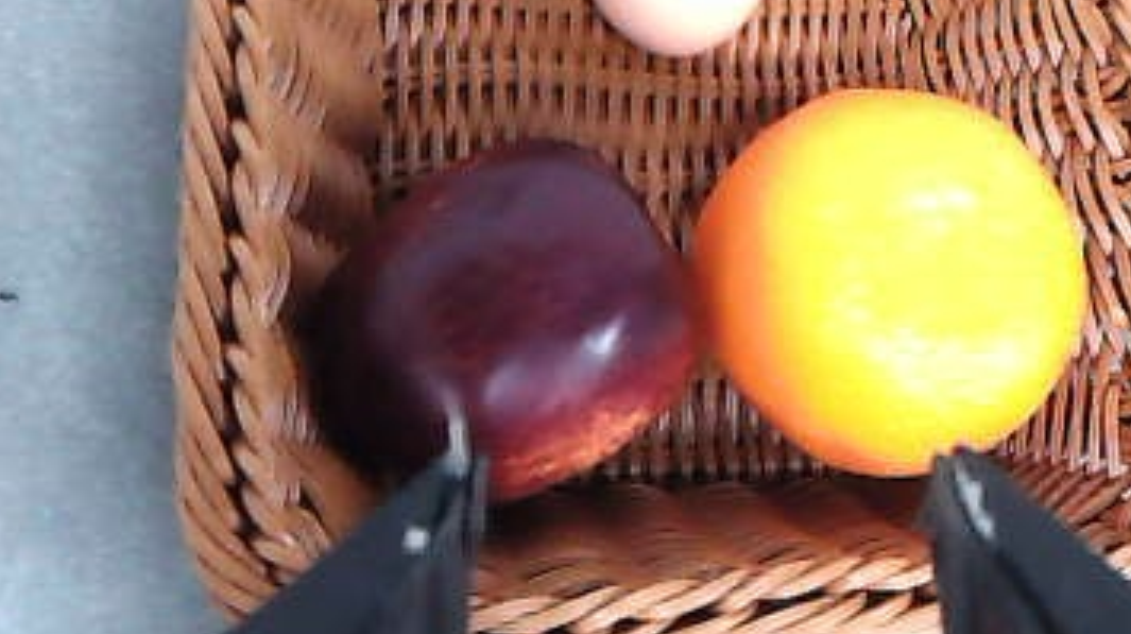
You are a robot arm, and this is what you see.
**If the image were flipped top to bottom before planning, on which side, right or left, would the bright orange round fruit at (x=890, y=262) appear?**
right

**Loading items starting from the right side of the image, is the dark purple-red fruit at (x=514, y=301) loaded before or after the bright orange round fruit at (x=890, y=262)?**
after

